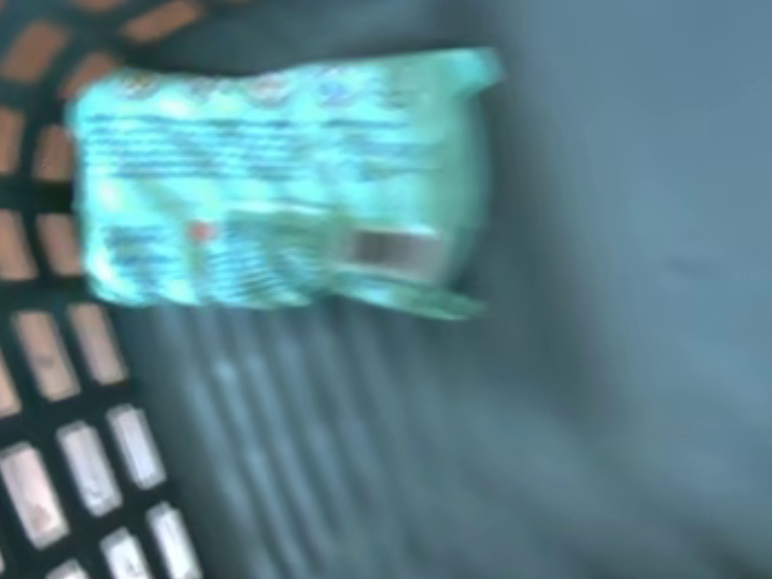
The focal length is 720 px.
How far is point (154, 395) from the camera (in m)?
0.245
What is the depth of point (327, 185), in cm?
21.2
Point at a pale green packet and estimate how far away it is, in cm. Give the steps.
Pixel: (282, 187)
Endpoints: (76, 184), (486, 184)
Span in pixels = 486 - 76 = 410 px
Actual span ≈ 12.2 cm
Distance = focal length * actual span / span in pixels = 720 * 12.2 / 410 = 21.4 cm
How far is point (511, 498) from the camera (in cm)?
24.4
